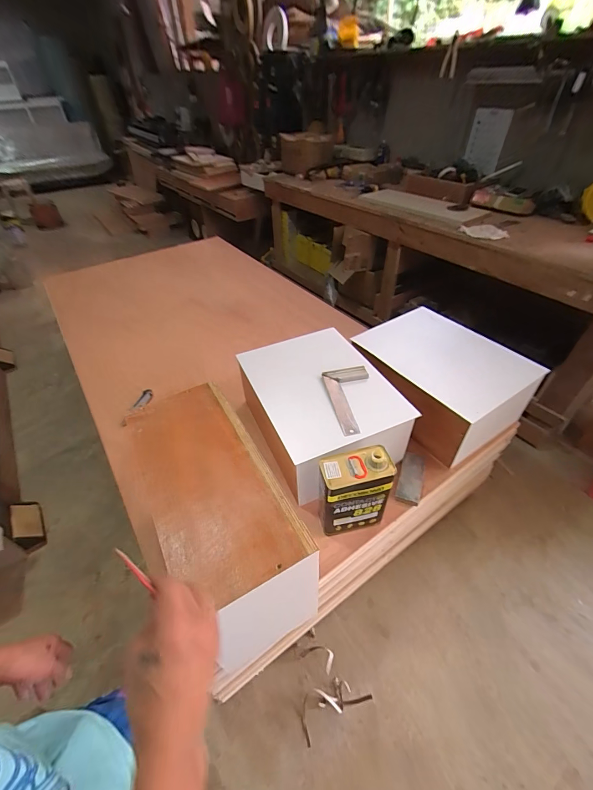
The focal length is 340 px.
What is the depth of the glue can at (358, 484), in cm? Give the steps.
Edges: (358, 449), (358, 529)
Real span: about 20.4 cm
Span in the image = 529 - 449 = 80 px
Depth = focal length * real span / span in the image = 340 * 20.4 / 80 = 86.7 cm
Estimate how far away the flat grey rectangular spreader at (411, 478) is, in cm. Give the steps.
Edges: (415, 453), (405, 503)
Real span: about 15.4 cm
Span in the image = sqrt((415 - 405)^2 + (503 - 453)^2) = 51 px
Depth = focal length * real span / span in the image = 340 * 15.4 / 51 = 102.7 cm
